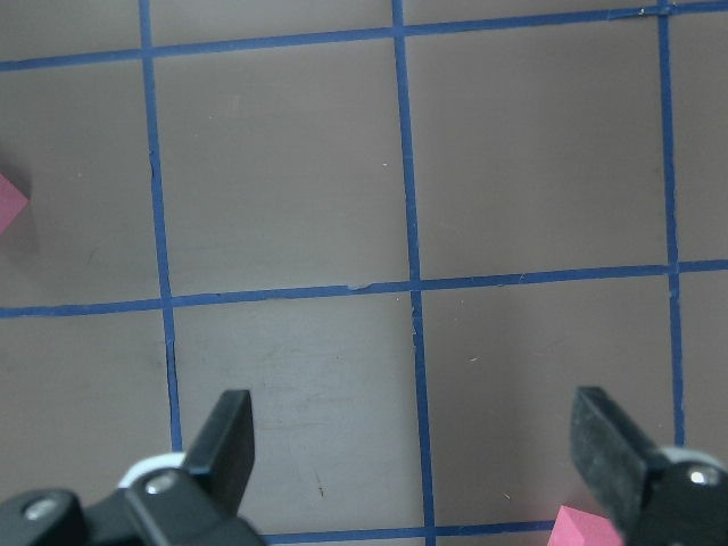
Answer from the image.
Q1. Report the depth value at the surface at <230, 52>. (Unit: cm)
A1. 49.5 cm

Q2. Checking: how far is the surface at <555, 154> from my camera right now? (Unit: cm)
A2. 49.0 cm

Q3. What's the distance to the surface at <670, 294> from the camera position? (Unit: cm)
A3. 49.2 cm

